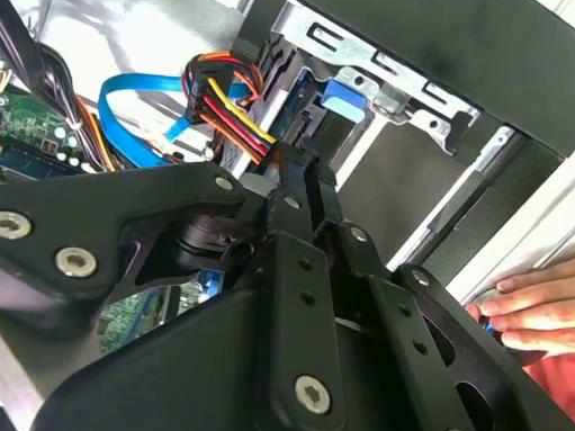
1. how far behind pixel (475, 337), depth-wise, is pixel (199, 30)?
about 0.194 m
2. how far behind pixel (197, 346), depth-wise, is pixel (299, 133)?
about 0.108 m
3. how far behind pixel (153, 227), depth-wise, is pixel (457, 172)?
about 0.098 m
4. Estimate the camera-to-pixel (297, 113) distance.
about 0.180 m
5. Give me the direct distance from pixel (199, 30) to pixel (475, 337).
about 0.271 m
